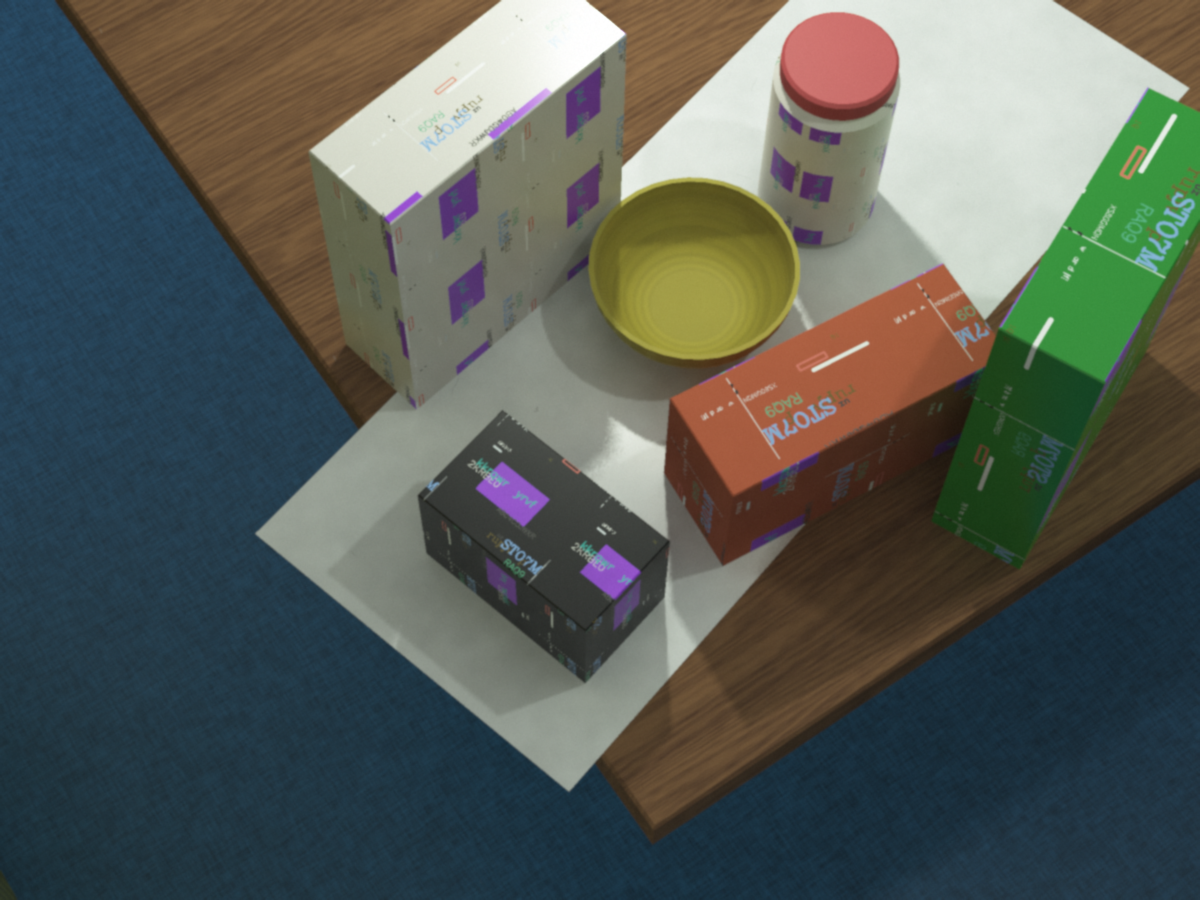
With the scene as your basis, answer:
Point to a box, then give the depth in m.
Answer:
(1077,333), 1.043 m

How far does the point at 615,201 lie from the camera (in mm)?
1282

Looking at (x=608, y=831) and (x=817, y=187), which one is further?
(x=608, y=831)

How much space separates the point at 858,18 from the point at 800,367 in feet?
0.662

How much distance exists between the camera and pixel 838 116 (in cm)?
120.2

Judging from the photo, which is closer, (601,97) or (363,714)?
(601,97)

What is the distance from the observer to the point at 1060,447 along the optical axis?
3.610ft

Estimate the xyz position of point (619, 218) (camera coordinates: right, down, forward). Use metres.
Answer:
(0.011, -0.135, 1.283)

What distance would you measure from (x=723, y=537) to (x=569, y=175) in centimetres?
21.5

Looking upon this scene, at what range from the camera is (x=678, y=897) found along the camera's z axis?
2078mm

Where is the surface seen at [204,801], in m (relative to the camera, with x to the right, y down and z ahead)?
(-0.379, 0.337, 2.115)

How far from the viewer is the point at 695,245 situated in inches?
51.64

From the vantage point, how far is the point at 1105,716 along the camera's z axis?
85.08 inches

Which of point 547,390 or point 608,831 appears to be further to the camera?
point 608,831

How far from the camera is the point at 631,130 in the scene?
4.458 feet

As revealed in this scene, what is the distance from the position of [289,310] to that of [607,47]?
277mm

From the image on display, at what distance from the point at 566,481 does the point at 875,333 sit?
18.6 cm

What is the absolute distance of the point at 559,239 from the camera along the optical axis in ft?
4.129
